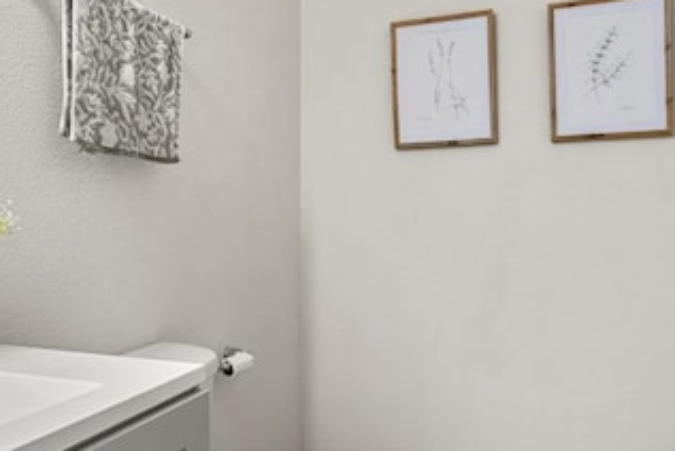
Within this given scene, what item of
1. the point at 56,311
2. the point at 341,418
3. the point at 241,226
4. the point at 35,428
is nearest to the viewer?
the point at 35,428

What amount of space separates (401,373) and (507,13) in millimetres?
1350

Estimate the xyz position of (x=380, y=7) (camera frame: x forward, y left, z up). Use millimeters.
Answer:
(2630, -153, 821)

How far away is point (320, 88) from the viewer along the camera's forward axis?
107 inches

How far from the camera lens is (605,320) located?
2409 millimetres

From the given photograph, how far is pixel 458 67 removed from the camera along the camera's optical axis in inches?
99.2

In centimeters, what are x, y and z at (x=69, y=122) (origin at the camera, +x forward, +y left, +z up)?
(139, 55, 21)

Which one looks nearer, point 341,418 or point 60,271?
point 60,271

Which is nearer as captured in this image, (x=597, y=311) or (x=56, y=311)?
(x=56, y=311)

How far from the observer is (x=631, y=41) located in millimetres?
2340

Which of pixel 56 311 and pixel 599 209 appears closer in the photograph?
pixel 56 311

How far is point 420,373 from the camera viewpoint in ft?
8.54

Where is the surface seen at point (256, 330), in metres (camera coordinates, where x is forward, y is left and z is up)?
(2.34, 0.28, -0.36)

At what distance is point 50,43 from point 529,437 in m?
2.01

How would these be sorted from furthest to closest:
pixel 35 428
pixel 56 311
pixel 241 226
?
1. pixel 241 226
2. pixel 56 311
3. pixel 35 428

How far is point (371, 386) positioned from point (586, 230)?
96cm

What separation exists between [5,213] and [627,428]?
2064 mm

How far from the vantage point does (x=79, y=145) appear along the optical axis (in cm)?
142

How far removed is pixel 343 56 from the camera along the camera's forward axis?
8.79 feet

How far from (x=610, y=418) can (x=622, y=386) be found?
0.39 ft

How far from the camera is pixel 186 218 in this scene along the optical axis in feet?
6.32

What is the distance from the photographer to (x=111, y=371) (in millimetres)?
1004

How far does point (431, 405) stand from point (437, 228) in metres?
0.65
